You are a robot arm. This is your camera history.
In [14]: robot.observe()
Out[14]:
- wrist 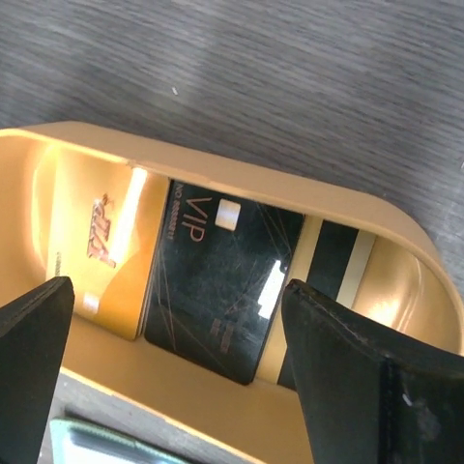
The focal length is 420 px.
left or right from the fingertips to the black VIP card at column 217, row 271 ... Right.
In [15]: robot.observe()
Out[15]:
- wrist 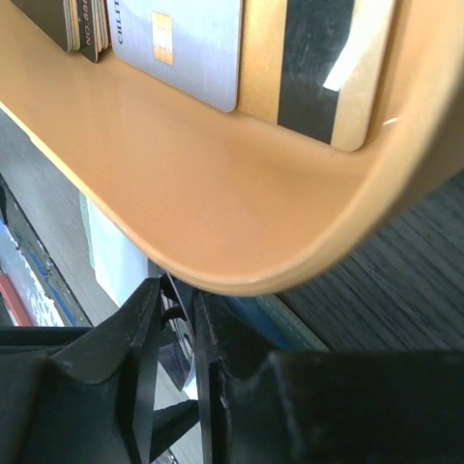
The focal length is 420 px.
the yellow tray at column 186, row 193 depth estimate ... 74 mm.
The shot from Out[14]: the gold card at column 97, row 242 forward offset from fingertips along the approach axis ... 37 mm.
